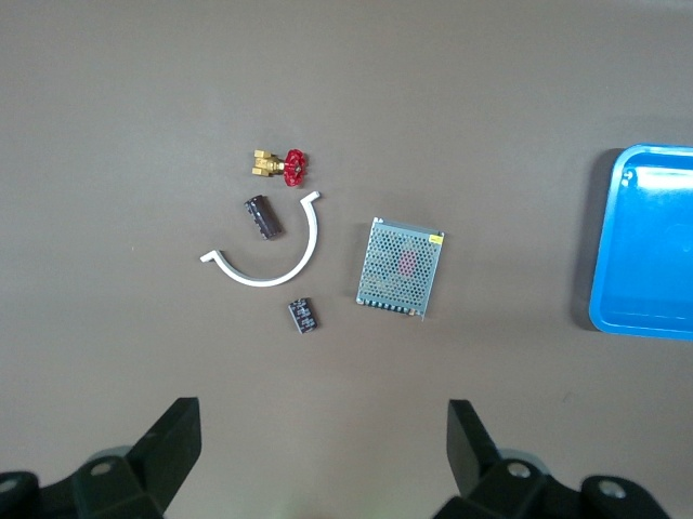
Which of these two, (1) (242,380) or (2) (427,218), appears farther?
(1) (242,380)

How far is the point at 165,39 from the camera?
0.595m

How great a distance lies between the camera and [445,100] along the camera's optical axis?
58.8cm

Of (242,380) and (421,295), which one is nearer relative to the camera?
(421,295)

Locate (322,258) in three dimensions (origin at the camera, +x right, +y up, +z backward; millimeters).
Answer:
(-42, 8, -630)

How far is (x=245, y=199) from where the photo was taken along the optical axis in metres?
0.623

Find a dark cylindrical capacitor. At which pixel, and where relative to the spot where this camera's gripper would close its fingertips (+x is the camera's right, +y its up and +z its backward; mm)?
(260, 215), offset (-117, 131, -433)

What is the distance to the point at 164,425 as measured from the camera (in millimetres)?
129

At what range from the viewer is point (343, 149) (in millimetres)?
605

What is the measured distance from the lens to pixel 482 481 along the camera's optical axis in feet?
0.345

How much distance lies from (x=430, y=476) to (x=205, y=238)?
1.703 ft

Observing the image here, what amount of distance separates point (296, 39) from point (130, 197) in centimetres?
33.8

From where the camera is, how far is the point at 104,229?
640 millimetres

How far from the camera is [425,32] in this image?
1.890 ft

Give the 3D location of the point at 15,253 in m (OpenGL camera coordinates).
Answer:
(-0.524, 0.016, -0.652)

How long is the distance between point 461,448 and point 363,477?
623 millimetres

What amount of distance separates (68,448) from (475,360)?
27.04 inches

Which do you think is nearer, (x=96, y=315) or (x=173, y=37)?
(x=173, y=37)
